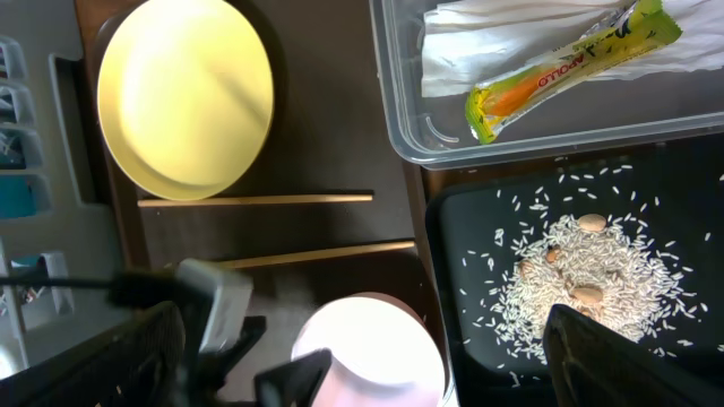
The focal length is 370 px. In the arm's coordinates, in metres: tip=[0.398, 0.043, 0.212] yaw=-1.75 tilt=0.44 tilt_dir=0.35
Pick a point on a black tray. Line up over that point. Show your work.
Black tray: pixel (677, 171)
Where the gripper would land: (420, 230)
Offset right in the picture: about 0.181 m
Offset up in the picture: about 0.049 m
Picture right, in the arm's axes = (cos(yaw), sin(yaw)) = (cos(-1.75), sin(-1.75)) = (-0.178, -0.984)
Picture up, in the arm's axes = (-sin(yaw), cos(yaw)) = (0.984, -0.178)
Move = offset right * picture right + offset up * picture up = 0.181 * (-0.178, -0.984) + 0.049 * (0.984, -0.178) = (0.016, -0.187) m
New position = tip + move = (0.398, 0.043) + (0.016, -0.187) = (0.414, -0.144) m
Length of the move = sqrt(0.016^2 + (-0.187)^2) = 0.188 m
Lined up already (within 0.02 m)? 0.188 >= 0.02, so no
